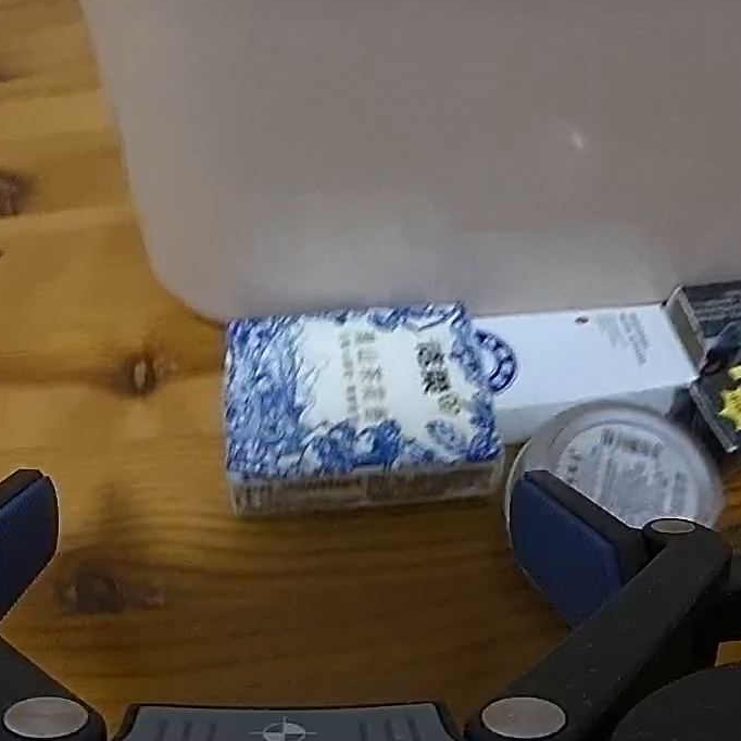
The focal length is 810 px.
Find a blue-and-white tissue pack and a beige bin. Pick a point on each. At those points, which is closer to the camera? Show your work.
Blue-and-white tissue pack: pixel (356, 407), depth ≈ 18.6 cm
Beige bin: pixel (616, 84), depth ≈ 15.6 cm
Comparison: 15.6 < 18.6
Closer: beige bin
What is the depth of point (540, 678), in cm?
6.7
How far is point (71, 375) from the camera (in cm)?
22.4
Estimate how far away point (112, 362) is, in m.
0.228
